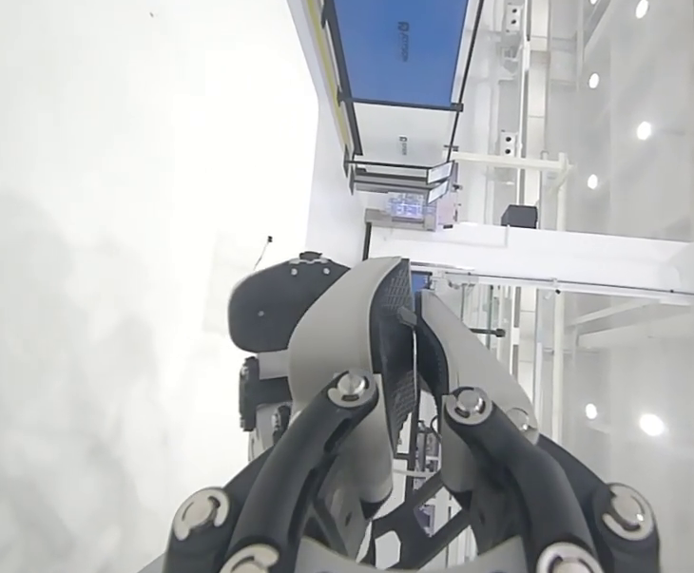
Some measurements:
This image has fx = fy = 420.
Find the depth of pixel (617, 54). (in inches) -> 141 inches.
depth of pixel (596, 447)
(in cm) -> 370 centimeters.
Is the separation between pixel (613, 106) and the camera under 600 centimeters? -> Yes.
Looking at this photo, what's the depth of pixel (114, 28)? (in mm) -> 252 millimeters.
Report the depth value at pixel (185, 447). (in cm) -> 40 centimeters.
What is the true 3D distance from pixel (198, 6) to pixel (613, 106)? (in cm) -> 447 centimeters.
